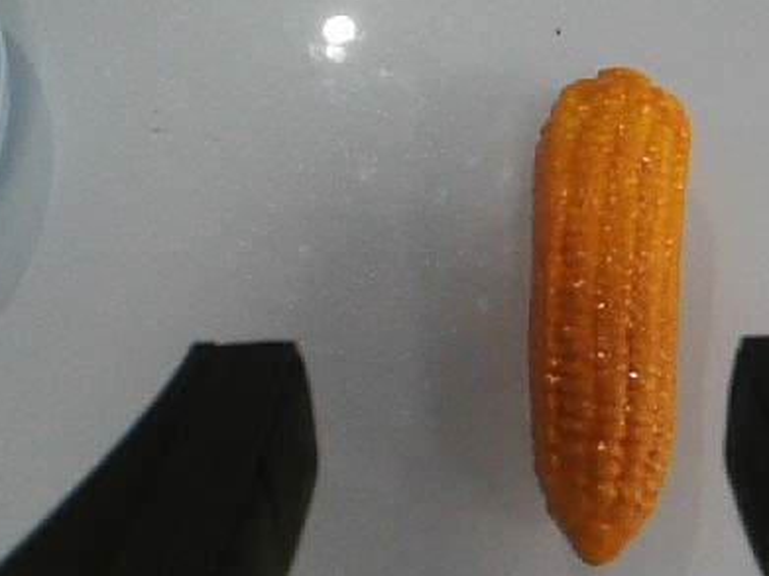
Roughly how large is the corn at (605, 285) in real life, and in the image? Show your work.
Actual span: about 13.6 cm
Edges: (590, 563), (617, 68)
Apparent span = sqrt((617 - 590)^2 + (563 - 68)^2) = 496 px
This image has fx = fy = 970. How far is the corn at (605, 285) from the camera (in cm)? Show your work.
Depth = focal length * actual span / apparent span = 970 * 13.6 / 496 = 26.6 cm
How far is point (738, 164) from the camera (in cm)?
31.8
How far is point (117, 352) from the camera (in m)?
0.30
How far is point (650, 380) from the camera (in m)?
0.25
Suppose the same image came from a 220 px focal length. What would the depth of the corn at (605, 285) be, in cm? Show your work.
Depth = focal length * actual span / apparent span = 220 * 13.6 / 496 = 6.0 cm
